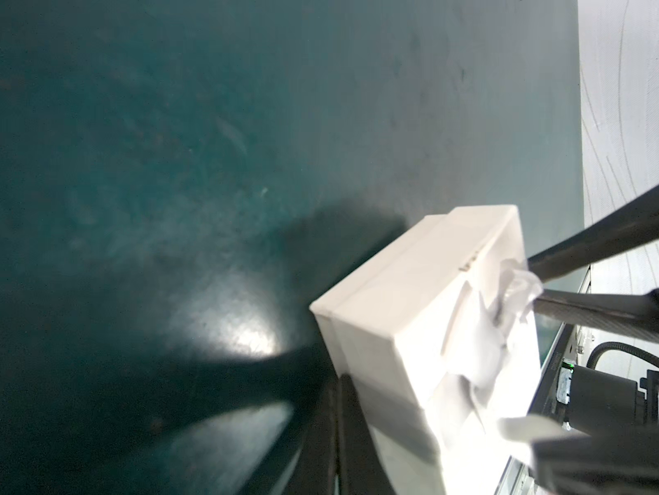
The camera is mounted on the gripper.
**Report the depth value at pixel 645,134. In centimeters, please. Leave out the unit.**
40.5

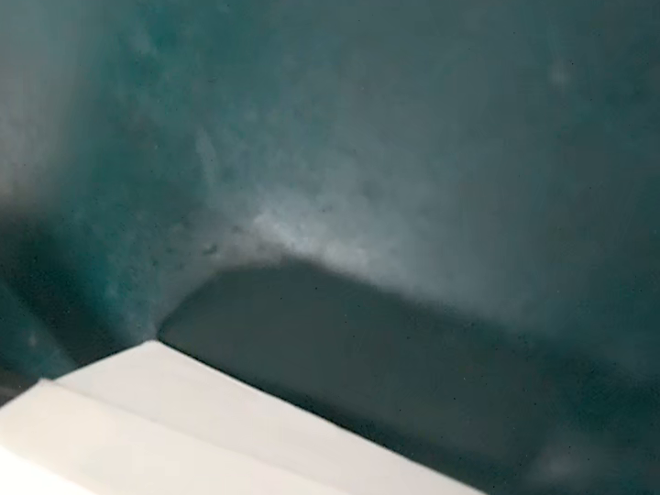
**Report the depth value at pixel 573,48. In centimeters, please. Leave out the unit.**
9.5

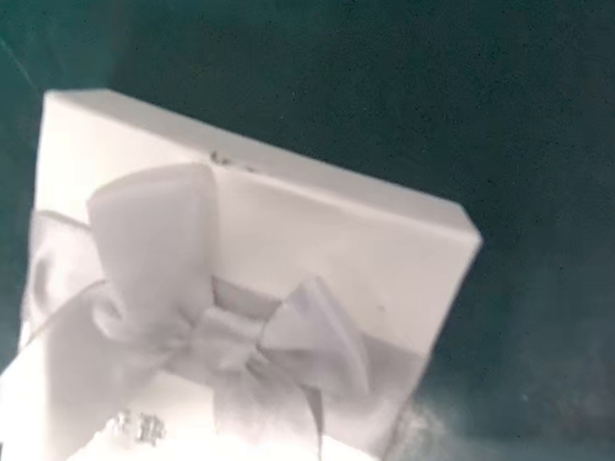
**Report the depth value at pixel 202,241. In centimeters, please. Leave out the unit.**
9.4

